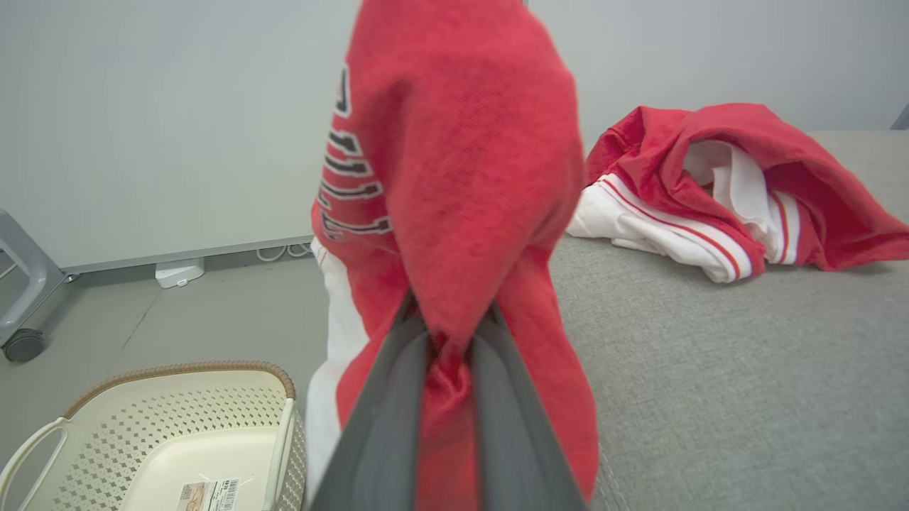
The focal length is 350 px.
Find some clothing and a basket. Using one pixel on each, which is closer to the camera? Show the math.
Clothing: at (718, 192), depth ≈ 23.3 cm
Basket: at (181, 435), depth ≈ 49.5 cm
Comparison: 23.3 < 49.5
Answer: clothing
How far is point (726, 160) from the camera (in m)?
0.224
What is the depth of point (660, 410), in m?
0.189
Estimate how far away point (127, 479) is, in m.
0.454
